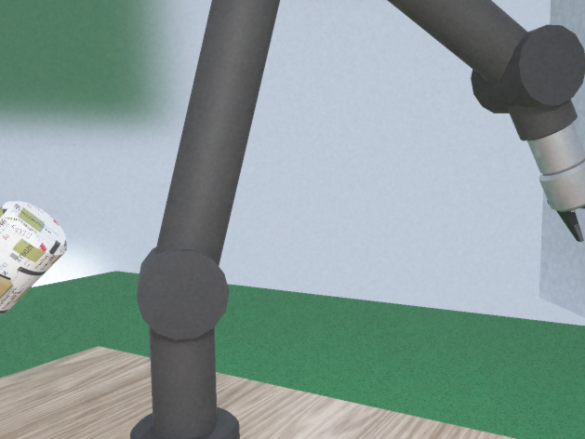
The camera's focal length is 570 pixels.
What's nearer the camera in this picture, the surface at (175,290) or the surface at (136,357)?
The surface at (175,290)
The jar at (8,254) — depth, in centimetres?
47.4 centimetres
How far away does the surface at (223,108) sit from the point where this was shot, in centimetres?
53.3 centimetres
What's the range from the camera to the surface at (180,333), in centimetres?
52.6 centimetres
